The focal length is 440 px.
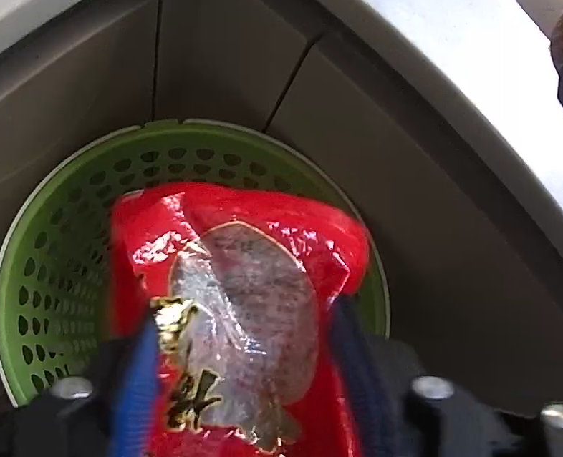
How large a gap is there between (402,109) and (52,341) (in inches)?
12.40

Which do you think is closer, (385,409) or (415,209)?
(385,409)

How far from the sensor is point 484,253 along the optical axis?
0.819 feet

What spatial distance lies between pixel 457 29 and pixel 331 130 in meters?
0.109

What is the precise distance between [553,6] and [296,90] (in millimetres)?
482

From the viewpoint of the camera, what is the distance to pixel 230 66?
0.965 ft

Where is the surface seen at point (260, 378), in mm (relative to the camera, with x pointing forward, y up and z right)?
(115, -41, -5)

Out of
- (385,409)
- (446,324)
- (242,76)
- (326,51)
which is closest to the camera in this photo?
(385,409)

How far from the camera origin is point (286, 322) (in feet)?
0.401

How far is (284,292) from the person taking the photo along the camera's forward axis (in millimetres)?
126

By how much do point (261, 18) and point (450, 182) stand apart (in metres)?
0.143

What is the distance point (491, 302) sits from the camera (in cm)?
27.5

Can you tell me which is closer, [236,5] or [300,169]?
[236,5]

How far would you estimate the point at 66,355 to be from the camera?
355 millimetres

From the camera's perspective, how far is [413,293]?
34.4 cm

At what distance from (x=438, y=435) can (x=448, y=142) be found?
177mm

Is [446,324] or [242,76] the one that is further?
[446,324]

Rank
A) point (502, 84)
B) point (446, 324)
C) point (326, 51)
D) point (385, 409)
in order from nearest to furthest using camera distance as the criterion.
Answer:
point (385, 409), point (502, 84), point (326, 51), point (446, 324)

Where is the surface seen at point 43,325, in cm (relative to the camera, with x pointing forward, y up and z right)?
(30.9, -8.0, -18.7)

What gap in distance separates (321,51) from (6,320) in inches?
10.08

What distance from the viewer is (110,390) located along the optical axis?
3.14 inches

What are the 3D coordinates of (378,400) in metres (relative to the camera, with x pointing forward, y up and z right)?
(0.080, -0.033, 0.019)

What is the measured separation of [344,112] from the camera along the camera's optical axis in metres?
0.256
